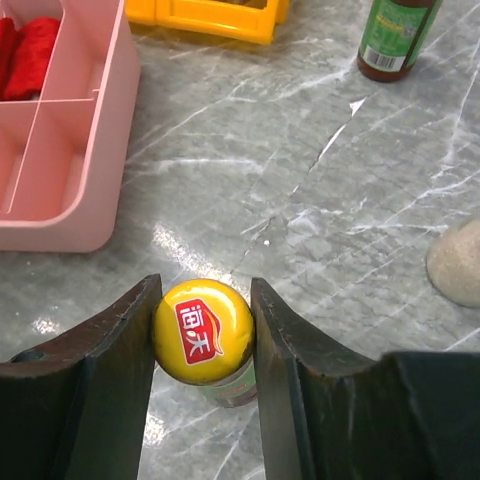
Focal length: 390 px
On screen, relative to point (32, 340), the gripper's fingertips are higher.
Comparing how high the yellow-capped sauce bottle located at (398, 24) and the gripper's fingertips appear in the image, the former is higher.
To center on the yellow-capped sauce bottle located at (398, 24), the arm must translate right.
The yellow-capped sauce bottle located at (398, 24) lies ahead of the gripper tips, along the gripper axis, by 0.253 meters.
